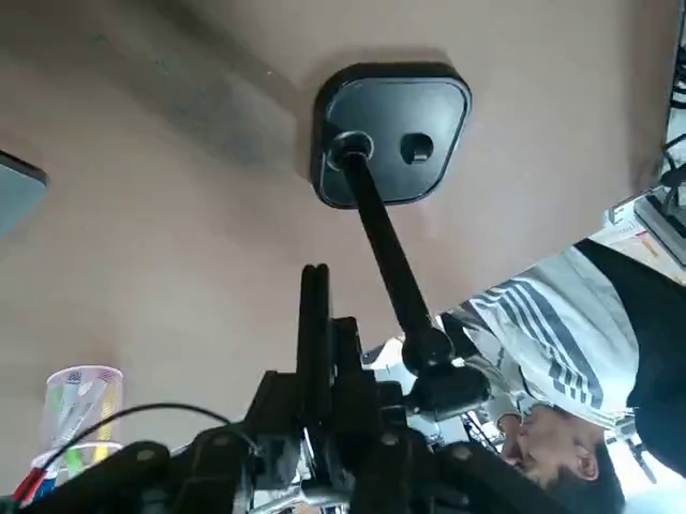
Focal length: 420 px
- How far back from the lens is the surface at (362,51) in cm?
- 27.9 centimetres
- Which sits further from the lens, the surface at (69,28) or the surface at (190,320)?
- the surface at (190,320)
- How far off is the surface at (614,43) from whoever took this picture in cm?
- 33.5 centimetres
- I'd like the distance from the camera to the surface at (601,419). [cm]
- 83.5 centimetres
- Depth to the surface at (402,265), please. [cm]
- 25.9 centimetres
